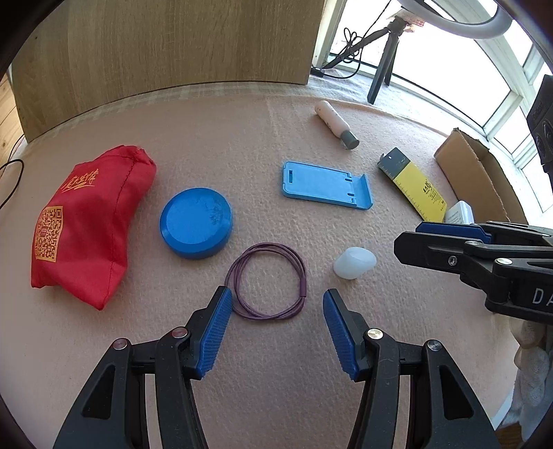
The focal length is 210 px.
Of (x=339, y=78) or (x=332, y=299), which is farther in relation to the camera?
(x=339, y=78)

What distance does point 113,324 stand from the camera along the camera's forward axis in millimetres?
102

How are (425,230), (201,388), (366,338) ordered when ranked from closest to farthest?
(366,338)
(201,388)
(425,230)

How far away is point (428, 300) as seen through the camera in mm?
146

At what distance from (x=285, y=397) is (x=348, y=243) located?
0.388ft

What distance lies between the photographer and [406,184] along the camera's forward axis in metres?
0.188

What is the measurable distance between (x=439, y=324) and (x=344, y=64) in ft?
1.652

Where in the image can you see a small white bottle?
[335,124]

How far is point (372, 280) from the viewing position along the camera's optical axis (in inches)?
5.74

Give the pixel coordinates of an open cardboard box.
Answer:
(474, 173)

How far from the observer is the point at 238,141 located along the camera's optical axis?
0.608ft

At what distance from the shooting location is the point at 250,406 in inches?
3.84

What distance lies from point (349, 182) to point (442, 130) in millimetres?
398

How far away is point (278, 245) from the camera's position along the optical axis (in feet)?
0.470

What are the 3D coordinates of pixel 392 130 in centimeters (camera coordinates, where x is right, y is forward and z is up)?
(16.8, 25.1, 15.4)

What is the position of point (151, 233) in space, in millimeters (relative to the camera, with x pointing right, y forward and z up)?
(-91, 134, 1)

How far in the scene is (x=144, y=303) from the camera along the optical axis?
113 millimetres

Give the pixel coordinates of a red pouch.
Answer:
(86, 225)

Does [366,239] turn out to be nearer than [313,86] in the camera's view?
Yes

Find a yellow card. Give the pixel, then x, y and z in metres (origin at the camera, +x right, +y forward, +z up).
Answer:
(415, 187), at (0.147, 0.189, 0.052)

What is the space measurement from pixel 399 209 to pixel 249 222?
0.143 meters

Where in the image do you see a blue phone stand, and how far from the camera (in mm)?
(327, 185), 171 mm

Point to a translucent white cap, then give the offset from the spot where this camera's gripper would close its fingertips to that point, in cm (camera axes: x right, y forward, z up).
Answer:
(354, 263), offset (4.7, -0.8, 1.8)
